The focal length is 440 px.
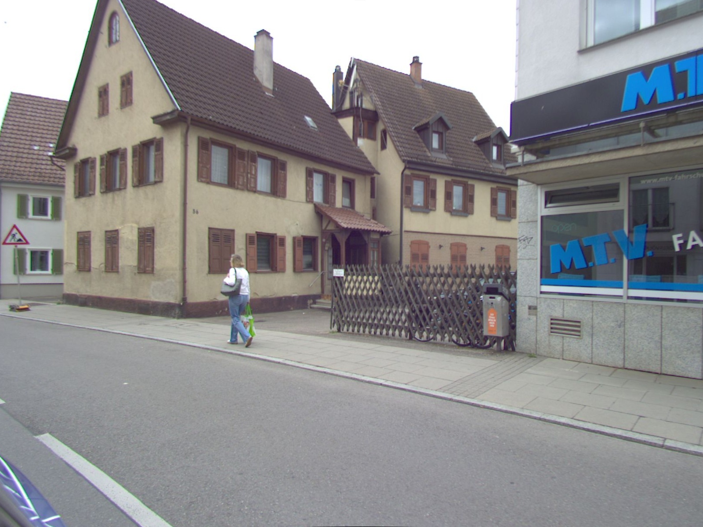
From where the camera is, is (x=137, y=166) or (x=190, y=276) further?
(x=137, y=166)

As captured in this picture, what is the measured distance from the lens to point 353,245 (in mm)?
18990

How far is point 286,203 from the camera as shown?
16.3 meters

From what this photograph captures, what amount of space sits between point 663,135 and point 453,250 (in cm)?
1595

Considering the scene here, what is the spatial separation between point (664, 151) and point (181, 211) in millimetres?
11708

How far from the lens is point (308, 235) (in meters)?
17.3

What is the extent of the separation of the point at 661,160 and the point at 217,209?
38.6ft

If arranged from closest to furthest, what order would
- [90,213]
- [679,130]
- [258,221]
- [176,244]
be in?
[679,130] → [176,244] → [258,221] → [90,213]

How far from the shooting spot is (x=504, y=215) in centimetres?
2265

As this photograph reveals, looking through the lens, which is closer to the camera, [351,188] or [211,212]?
[211,212]

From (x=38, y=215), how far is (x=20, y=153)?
3.51 m

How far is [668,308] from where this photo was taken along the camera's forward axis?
19.0 ft

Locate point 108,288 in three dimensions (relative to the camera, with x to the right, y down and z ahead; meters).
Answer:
(-8.39, 0.83, 15.40)

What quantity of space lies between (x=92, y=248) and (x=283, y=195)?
280 inches

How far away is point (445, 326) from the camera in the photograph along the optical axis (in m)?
8.50

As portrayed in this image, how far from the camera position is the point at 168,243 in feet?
43.4

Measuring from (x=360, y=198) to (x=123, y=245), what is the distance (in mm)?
9815

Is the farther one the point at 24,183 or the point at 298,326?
the point at 24,183

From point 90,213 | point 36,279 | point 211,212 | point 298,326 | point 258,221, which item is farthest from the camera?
point 36,279

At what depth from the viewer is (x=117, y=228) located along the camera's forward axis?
1500 cm

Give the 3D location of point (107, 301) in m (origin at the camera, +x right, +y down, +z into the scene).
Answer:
(-8.43, 1.28, 15.39)

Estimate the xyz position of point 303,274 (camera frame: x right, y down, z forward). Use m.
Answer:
(-1.85, 0.43, 17.06)

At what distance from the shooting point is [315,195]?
18.1 metres
